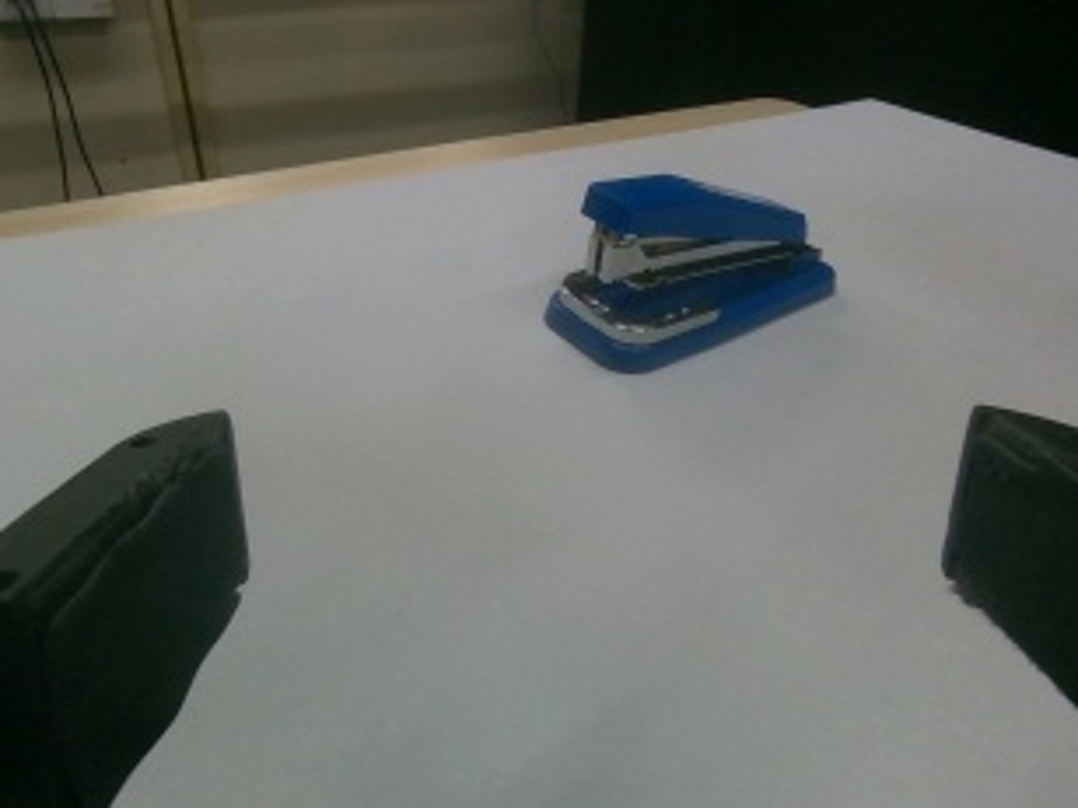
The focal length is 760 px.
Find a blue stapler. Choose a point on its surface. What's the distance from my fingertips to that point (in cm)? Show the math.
Where the fingertips would meet: at (583, 442), depth ≈ 11.4 cm
Blue stapler: at (705, 264), depth ≈ 30.7 cm
Ahead = object depth - fingertip depth = 30.7 - 11.4 = 19.3 cm
Right of the fingertips ≈ 6.6 cm
Down from the fingertips ≈ -5.9 cm
Distance = sqrt(ahead^2 + right^2 + down^2) = sqrt(19.3^2 + 6.6^2 + (-5.9)^2) = 21.2 cm
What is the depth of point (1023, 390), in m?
0.290
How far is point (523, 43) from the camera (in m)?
1.708
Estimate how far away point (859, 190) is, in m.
0.459
